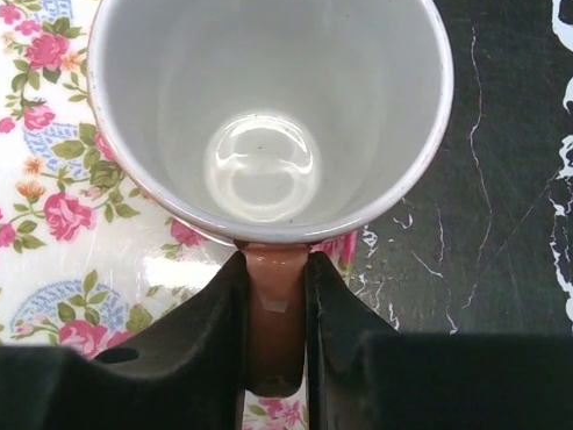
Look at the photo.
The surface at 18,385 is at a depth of 32 mm.
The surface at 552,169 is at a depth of 224 mm.
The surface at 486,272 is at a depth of 215 mm.
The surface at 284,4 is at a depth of 137 mm.
